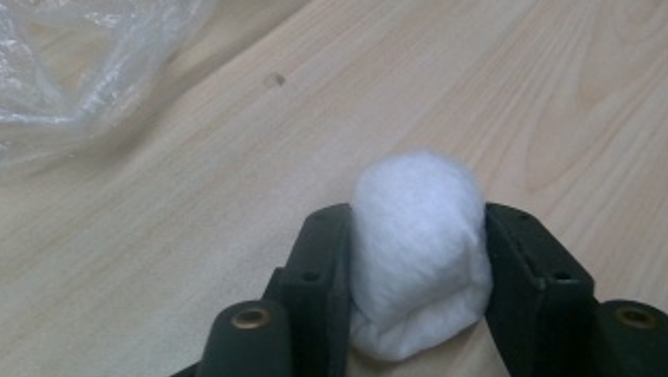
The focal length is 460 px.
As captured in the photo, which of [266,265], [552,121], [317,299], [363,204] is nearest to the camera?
[317,299]

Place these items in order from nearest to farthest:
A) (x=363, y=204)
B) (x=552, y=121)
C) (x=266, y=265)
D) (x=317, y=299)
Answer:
(x=317, y=299) → (x=363, y=204) → (x=266, y=265) → (x=552, y=121)

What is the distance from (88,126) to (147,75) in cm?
2.2

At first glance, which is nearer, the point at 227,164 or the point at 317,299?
the point at 317,299

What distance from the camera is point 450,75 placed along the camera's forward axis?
0.494 ft

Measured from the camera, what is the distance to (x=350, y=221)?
0.094 m

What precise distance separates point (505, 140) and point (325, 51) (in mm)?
64

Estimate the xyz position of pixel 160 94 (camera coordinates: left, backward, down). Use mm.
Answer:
(50, -140, -27)

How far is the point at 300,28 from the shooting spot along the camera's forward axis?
6.21 inches

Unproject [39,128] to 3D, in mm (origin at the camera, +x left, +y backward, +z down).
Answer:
(72, -121, -15)

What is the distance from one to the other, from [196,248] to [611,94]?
0.461 ft

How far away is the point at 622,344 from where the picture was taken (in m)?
0.057

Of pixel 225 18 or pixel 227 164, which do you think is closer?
pixel 227 164

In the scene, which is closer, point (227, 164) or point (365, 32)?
point (227, 164)

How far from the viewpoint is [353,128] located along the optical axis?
138 millimetres

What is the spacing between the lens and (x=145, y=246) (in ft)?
0.381

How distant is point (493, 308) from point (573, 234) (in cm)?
5.2

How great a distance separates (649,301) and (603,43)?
98 mm

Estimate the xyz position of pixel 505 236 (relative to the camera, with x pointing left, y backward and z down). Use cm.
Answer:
(-3.2, -8.2, 0.9)

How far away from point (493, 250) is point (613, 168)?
7.5 centimetres

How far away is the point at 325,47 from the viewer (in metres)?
0.154

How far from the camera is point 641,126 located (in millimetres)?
144

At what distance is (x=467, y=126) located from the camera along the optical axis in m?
0.140
